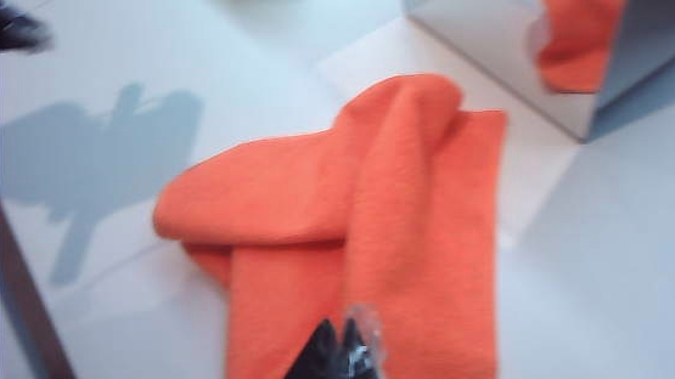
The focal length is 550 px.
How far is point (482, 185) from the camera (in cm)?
36.7
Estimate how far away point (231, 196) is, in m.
0.354
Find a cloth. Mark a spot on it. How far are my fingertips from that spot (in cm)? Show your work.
Where the fingertips would meet: at (340, 329), depth ≈ 9.6 cm
Cloth: at (367, 210), depth ≈ 31.6 cm
Ahead = object depth - fingertip depth = 31.6 - 9.6 = 22.0 cm
Right of the fingertips ≈ -0.5 cm
Down from the fingertips ≈ 1.8 cm
Total distance = sqrt(ahead^2 + right^2 + down^2) = sqrt(22.0^2 + (-0.5)^2 + 1.8^2) = 22.1 cm
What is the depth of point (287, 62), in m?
0.471
